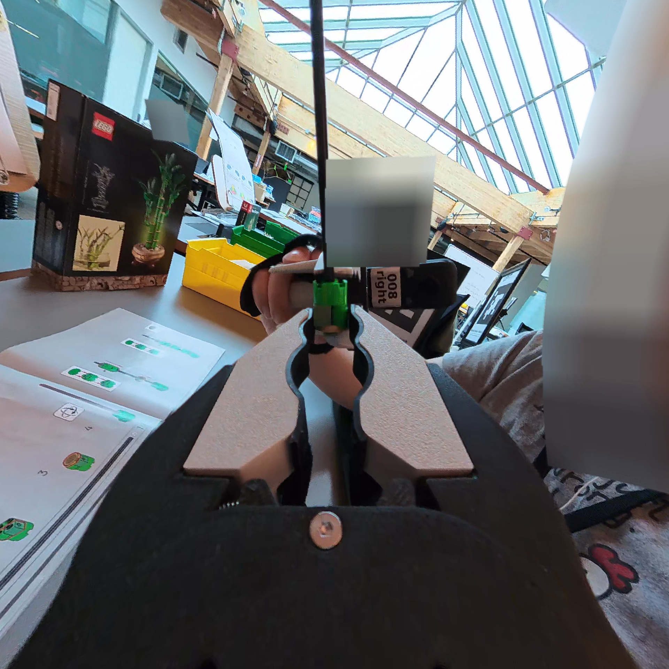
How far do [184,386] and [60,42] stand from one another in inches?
244.70

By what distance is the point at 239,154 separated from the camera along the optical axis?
58.92 inches

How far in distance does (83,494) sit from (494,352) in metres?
0.472

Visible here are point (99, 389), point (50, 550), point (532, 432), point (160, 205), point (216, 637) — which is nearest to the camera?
point (216, 637)

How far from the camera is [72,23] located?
12.423ft

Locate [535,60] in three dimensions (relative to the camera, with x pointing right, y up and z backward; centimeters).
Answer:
(339.9, 464.0, -475.8)

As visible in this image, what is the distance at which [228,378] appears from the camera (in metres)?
0.089

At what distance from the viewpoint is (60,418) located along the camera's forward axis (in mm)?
246

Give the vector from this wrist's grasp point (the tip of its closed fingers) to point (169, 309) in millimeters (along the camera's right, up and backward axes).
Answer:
(-303, 32, -365)

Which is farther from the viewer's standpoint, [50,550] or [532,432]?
[532,432]

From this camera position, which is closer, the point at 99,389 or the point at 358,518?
the point at 358,518

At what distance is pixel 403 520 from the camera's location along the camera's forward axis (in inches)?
2.02

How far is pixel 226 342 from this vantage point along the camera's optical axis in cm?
51.1

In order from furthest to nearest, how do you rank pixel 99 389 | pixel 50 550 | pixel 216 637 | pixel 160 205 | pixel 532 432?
pixel 160 205 → pixel 532 432 → pixel 99 389 → pixel 50 550 → pixel 216 637

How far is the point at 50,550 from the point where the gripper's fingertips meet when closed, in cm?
24.3

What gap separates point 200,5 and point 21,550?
752.4 cm

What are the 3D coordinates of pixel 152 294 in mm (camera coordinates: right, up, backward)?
(-349, 76, -538)

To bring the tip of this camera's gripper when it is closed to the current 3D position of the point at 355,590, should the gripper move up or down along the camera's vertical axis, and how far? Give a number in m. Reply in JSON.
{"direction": "down", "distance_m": 0.054}

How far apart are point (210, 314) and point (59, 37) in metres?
6.018

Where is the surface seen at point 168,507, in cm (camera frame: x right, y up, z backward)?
(-3.4, -3.5, -5.7)

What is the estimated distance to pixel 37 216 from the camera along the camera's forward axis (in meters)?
0.382

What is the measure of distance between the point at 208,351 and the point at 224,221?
1.267m

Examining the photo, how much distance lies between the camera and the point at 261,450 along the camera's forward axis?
0.222 feet

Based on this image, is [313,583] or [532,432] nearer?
[313,583]

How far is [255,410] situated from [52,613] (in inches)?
1.84

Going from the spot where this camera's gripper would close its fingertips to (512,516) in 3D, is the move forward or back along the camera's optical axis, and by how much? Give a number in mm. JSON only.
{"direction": "back", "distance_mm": 97}

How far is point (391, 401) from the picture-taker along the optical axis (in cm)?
8.1
